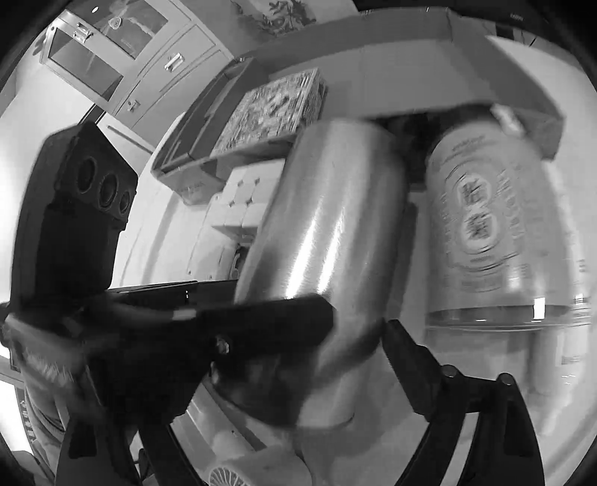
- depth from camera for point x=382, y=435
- around 5.1 in
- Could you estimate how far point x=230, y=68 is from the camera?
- around 14.4 in
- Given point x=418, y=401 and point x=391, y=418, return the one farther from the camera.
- point x=391, y=418
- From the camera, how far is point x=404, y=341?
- around 3.6 in
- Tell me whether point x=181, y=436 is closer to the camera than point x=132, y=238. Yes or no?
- yes
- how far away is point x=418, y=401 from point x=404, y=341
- around 1.2 in
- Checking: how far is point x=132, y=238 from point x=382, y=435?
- around 23.2 in
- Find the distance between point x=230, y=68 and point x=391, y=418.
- around 24.7 in
